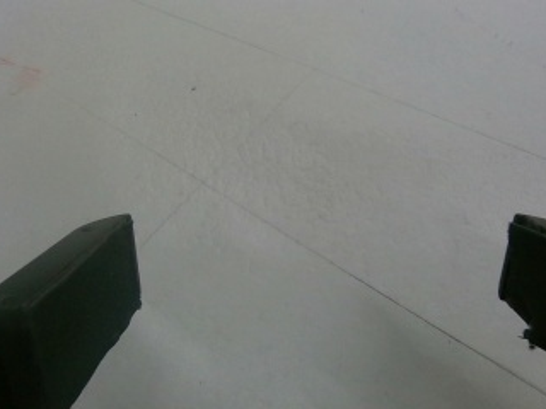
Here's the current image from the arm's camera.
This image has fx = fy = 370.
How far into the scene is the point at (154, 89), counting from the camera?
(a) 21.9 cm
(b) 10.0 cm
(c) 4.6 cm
a
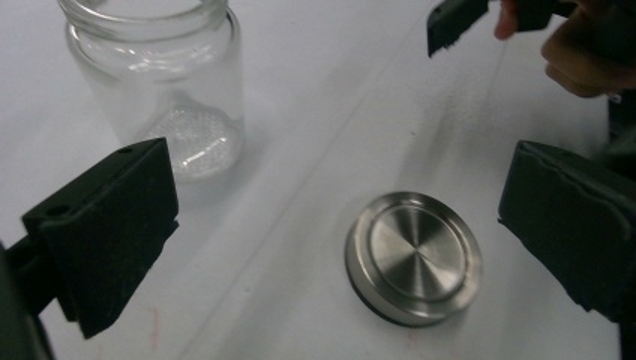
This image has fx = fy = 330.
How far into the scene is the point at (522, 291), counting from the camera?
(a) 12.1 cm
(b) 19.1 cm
b
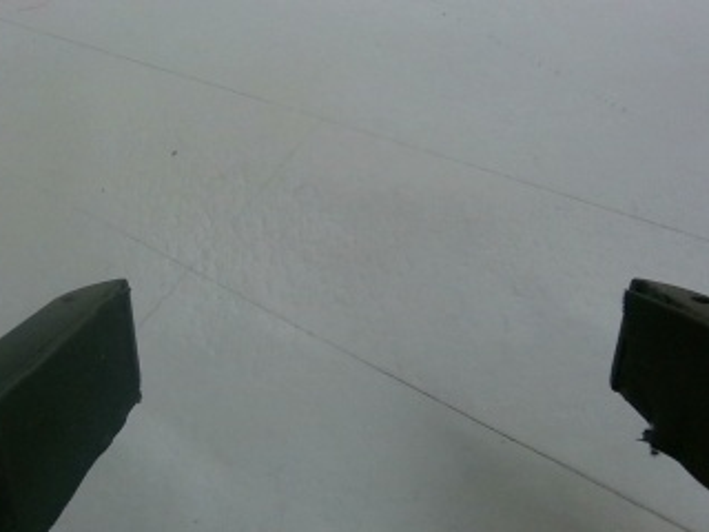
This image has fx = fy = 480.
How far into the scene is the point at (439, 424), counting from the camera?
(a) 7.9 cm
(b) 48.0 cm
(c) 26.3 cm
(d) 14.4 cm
d
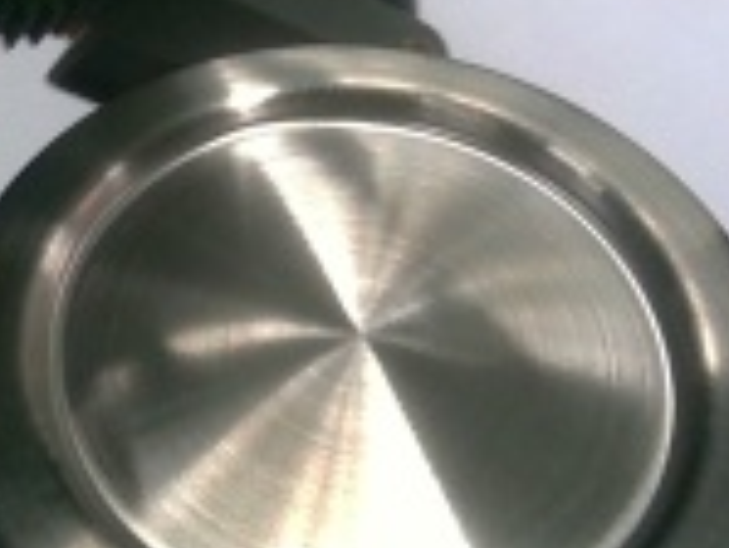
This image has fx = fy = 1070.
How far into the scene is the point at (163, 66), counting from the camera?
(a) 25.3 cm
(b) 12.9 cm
b
